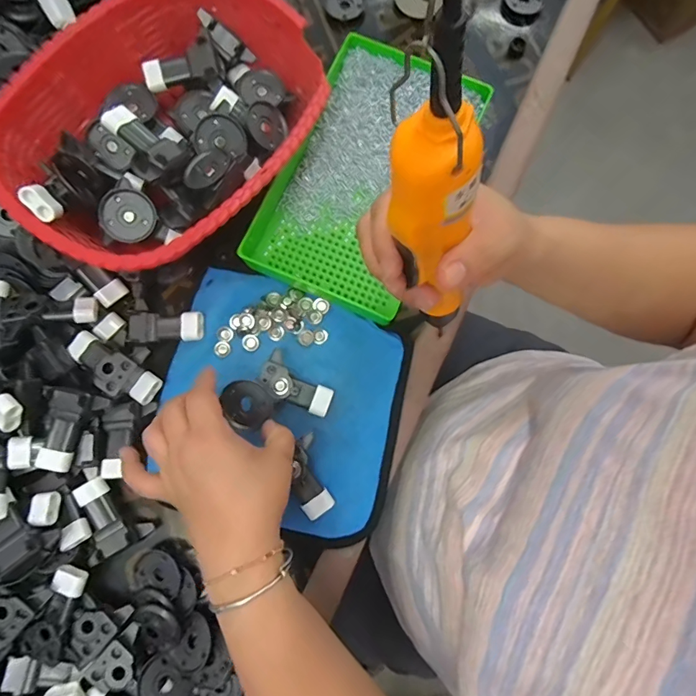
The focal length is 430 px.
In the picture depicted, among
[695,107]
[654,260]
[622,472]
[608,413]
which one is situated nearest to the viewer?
[622,472]

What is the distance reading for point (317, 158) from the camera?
0.407 metres

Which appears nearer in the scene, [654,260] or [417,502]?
[654,260]

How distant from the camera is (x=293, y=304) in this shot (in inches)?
15.55

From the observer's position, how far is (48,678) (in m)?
0.341

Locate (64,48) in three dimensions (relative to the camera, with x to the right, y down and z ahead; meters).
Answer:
(-0.223, -0.236, 0.338)

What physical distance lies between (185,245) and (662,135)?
165.3 centimetres

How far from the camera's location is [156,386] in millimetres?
378

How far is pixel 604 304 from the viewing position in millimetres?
312

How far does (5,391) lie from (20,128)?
0.203 m

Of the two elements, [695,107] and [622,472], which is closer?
[622,472]

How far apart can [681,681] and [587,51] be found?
164.0 cm

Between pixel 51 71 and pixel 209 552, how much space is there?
38.2cm

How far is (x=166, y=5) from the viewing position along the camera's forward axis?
0.372 metres

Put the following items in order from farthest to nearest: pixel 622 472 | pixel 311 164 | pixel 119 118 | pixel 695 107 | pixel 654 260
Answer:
pixel 695 107 → pixel 311 164 → pixel 119 118 → pixel 654 260 → pixel 622 472

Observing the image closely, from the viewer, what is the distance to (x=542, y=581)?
0.226 meters

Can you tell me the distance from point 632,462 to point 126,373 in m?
0.359

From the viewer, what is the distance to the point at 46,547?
1.084 ft

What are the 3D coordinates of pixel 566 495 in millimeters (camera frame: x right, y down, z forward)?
(124, 84, 243)

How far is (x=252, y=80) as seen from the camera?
39.9cm

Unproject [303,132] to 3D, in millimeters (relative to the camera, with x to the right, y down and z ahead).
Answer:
(-36, -176, 349)

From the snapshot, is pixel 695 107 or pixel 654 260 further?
pixel 695 107

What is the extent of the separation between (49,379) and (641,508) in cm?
41.7
